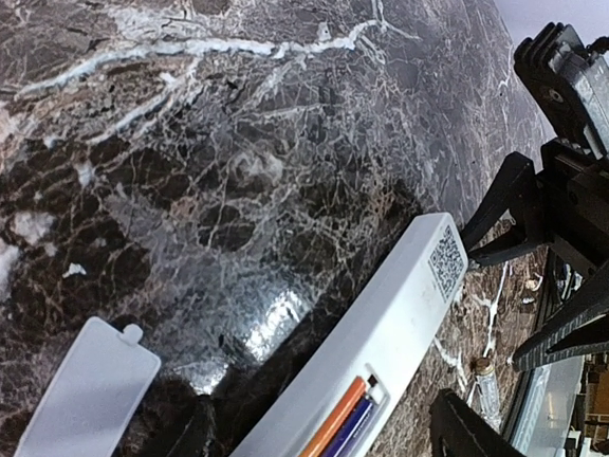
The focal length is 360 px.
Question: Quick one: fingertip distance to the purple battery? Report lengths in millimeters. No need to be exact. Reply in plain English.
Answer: 25 millimeters, roughly.

